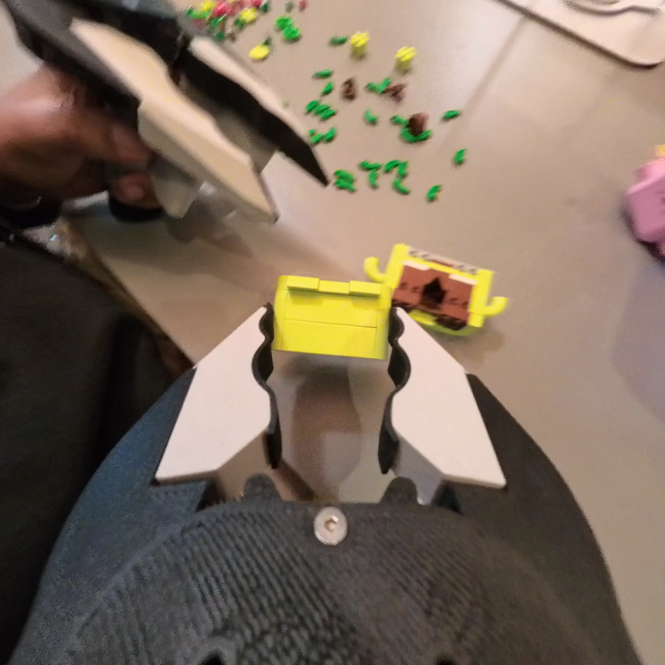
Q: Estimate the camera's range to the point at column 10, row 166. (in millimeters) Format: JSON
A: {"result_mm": 152}
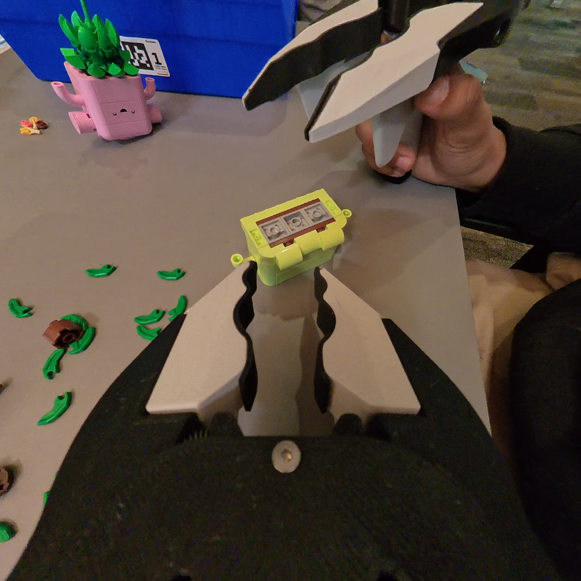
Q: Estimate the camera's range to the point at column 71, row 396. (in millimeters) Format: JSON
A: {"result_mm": 146}
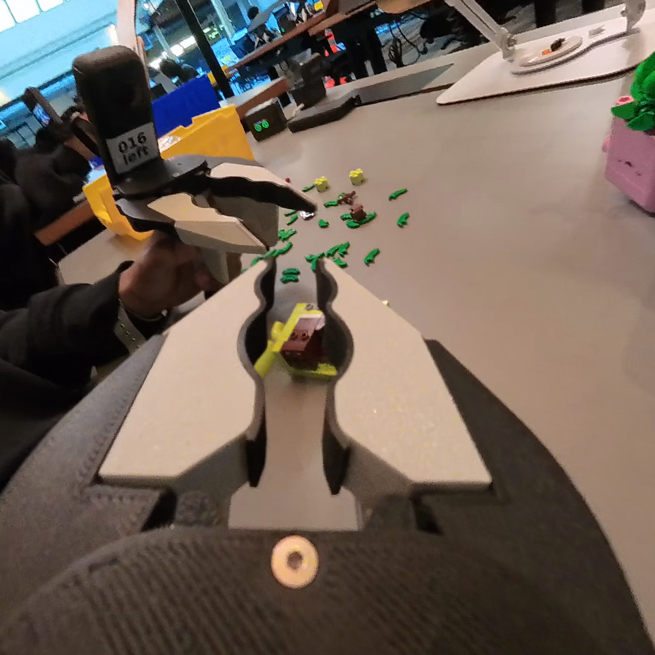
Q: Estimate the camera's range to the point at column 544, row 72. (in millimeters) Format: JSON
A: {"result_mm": 426}
